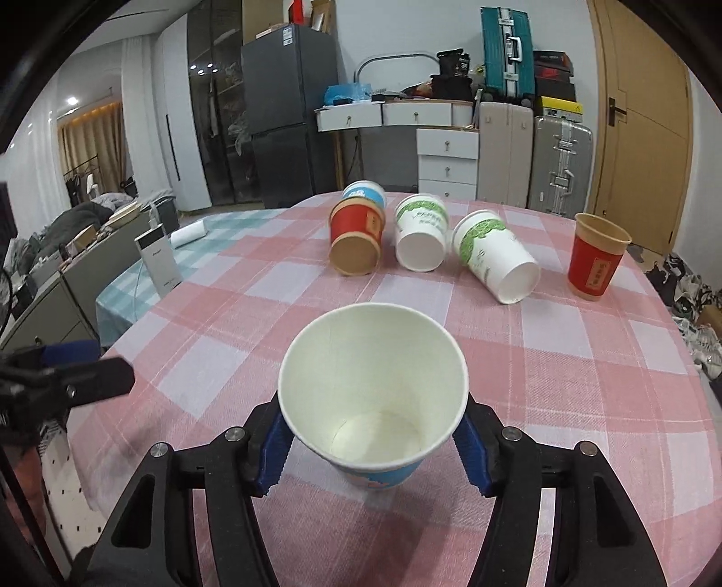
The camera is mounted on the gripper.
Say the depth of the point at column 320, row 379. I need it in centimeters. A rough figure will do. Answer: 12 cm
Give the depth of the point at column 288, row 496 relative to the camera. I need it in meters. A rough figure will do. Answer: 0.13 m
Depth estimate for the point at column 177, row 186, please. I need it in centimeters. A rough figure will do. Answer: 285 cm
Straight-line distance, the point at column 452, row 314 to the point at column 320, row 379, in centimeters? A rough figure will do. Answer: 16 cm
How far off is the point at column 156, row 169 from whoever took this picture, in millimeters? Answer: 2572 mm
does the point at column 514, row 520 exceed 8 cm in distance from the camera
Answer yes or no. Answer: No
